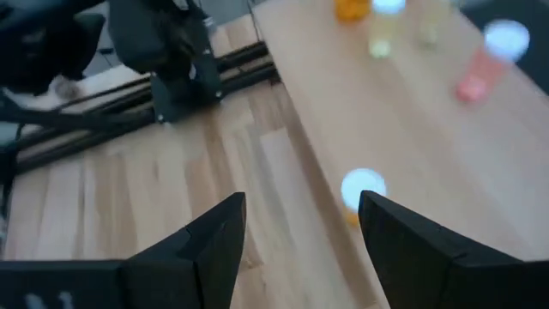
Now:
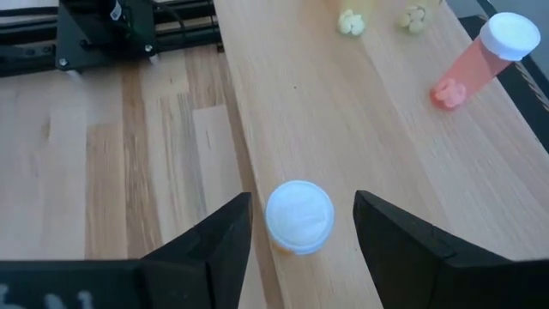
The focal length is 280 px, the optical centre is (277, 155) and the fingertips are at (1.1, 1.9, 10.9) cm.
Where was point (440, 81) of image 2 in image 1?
[462, 80]
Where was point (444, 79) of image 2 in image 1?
[465, 78]
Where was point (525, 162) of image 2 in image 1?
out of view
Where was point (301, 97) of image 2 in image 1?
[349, 112]
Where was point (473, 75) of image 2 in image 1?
[488, 70]
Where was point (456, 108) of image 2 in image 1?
[482, 98]
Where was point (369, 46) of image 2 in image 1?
[397, 63]
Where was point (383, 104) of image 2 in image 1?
[417, 106]
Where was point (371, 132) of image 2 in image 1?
[410, 129]
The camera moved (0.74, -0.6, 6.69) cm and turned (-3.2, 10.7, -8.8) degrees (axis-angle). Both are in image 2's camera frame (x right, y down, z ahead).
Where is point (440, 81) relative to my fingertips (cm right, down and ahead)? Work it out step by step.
Same point in image 1: (462, 80)
Lens distortion: small
With the camera's turn undone = (462, 80) rotated by (3.2, -10.7, 8.8) degrees = (406, 94)
Disparity in x = 406 − 440 = -34 px
Pixels from centre = 406 − 277 = 129 px
Depth = (focal length × move right − pixels from centre × move ahead) ÷ disparity = (280 × 0.74 − 129 × 6.69) ÷ (-34) = (207.2 − 863.01) ÷ (-34) = -655.81 ÷ (-34) = 19.3 cm
Right of the camera = (x − centre x) × depth ÷ focal length = (440 − 277) × 19.3 ÷ 280 = 11.2 cm
Down from the camera = (y − centre y) × depth ÷ focal length = (81 − 155) × 19.3 ÷ 280 = -5.1 cm
Offset = (right, down, depth) − fingertips = (11.2, -5.1, 19.3) − (1.1, 1.9, 10.9) = (10.1, -7.0, 8.4) cm
Would the fingertips close on that exact spot? no
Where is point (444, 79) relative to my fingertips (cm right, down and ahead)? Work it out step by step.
Same point in image 1: (465, 78)
Lens distortion: small
With the camera's turn undone = (465, 78) rotated by (3.2, -10.7, 8.8) degrees = (408, 93)
Disparity in x = 408 − 444 = -36 px
Pixels from centre = 408 − 277 = 131 px
Depth = (focal length × move right − pixels from centre × move ahead) ÷ disparity = (280 × 0.74 − 131 × 6.69) ÷ (-36) = (207.2 − 876.39) ÷ (-36) = -669.19 ÷ (-36) = 18.6 cm
Right of the camera = (x − centre x) × depth ÷ focal length = (444 − 277) × 18.6 ÷ 280 = 11.1 cm
Down from the camera = (y − centre y) × depth ÷ focal length = (79 − 155) × 18.6 ÷ 280 = -5.0 cm
Offset = (right, down, depth) − fingertips = (11.1, -5.0, 18.6) − (1.1, 1.9, 10.9) = (10.0, -6.9, 7.7) cm
Would the fingertips close on that exact spot? no
